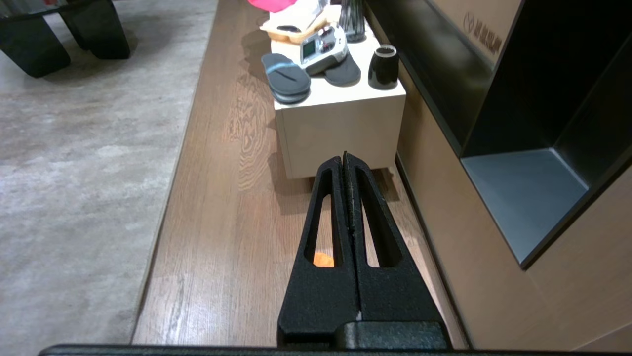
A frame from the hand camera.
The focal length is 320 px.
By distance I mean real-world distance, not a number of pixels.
spatial distance the spot at <518, 268> to the spot at <431, 260> - 420 millimeters
line length the spot at <230, 16> to the spot at <190, 255> - 1993 millimeters
range to the spot at <190, 255> - 1058 millimeters
distance from camera to the spot at <518, 268> - 592 millimeters
the spot at <42, 314> camera depth - 941 millimeters
the spot at <295, 218> to the spot at <118, 155> straight line - 872 millimeters
lens-to-spot at <118, 155> distance - 1407 millimeters
farthest of the spot at <230, 16> and the spot at <295, 218> - the spot at <230, 16>
